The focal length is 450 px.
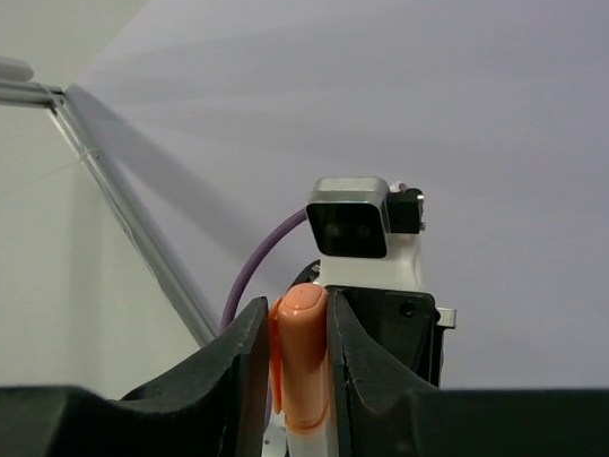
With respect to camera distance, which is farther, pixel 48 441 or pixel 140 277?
pixel 140 277

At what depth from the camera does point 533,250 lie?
591 millimetres

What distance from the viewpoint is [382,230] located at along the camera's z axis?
23.3 cm

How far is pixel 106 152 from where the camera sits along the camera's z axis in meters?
0.718

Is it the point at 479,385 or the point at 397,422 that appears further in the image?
the point at 479,385

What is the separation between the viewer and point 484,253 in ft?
2.019

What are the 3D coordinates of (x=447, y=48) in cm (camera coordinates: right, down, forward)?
(18.2, -22.8, 56.9)

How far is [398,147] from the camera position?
606 mm

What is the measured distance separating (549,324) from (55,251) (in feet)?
2.370

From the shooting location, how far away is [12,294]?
2.132ft

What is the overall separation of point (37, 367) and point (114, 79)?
458 millimetres

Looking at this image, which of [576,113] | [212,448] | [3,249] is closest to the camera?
[212,448]

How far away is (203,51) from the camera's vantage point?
640 mm

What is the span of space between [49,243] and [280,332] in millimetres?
646

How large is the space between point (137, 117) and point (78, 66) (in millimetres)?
106

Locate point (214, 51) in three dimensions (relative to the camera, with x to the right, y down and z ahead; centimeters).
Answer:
(-12.6, -24.7, 63.6)

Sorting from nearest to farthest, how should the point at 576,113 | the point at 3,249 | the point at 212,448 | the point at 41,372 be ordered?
the point at 212,448, the point at 576,113, the point at 3,249, the point at 41,372

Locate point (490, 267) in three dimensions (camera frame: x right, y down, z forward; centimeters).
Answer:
(26.1, 5.5, 61.6)

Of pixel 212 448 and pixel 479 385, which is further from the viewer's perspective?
pixel 479 385

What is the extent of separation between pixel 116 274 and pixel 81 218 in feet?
0.326

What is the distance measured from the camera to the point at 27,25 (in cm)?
69.0

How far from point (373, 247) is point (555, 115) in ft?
1.452

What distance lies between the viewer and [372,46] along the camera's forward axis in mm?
585
